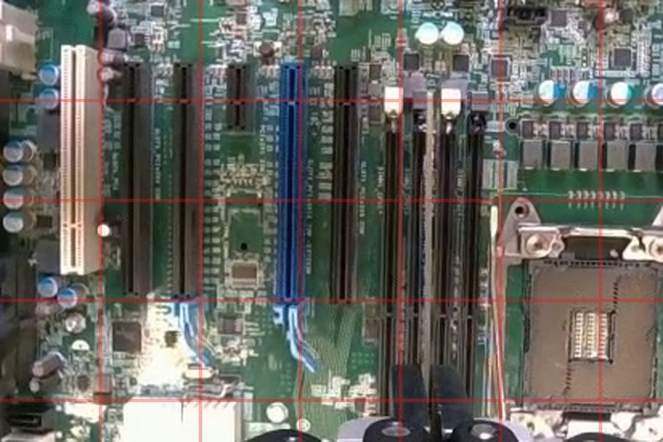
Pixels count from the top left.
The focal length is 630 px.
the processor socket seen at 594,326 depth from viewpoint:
241 millimeters
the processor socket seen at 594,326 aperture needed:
48 millimeters
